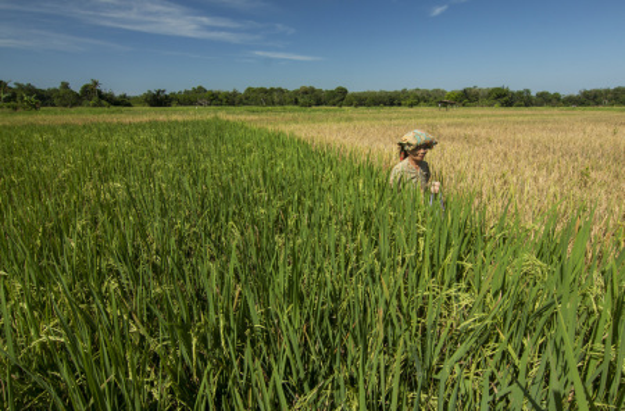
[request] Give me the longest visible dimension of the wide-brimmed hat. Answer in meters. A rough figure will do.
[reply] 0.3 m or so.
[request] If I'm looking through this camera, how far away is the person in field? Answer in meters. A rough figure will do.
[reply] Estimated at 3.3 m.
